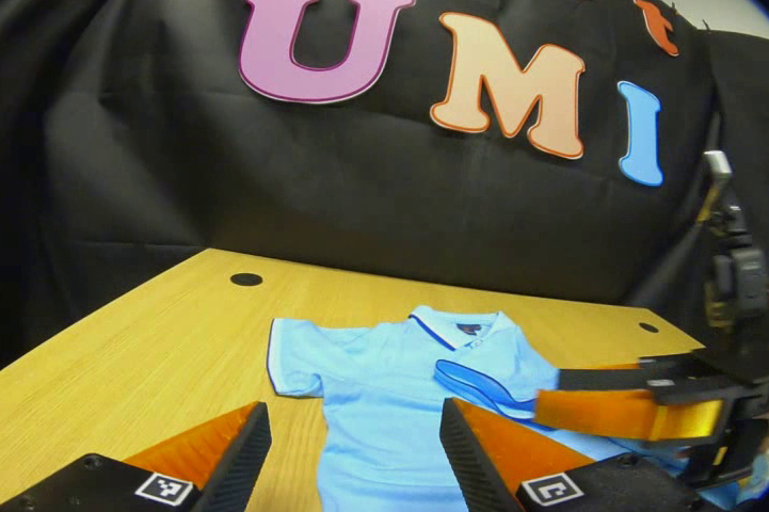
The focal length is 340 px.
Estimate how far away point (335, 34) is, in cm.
48.6
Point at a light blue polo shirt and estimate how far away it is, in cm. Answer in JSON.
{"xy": [363, 360], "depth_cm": 34.6}
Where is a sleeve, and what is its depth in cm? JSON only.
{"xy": [315, 354], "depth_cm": 34.6}
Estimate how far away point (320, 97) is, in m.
0.52
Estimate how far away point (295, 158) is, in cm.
55.8
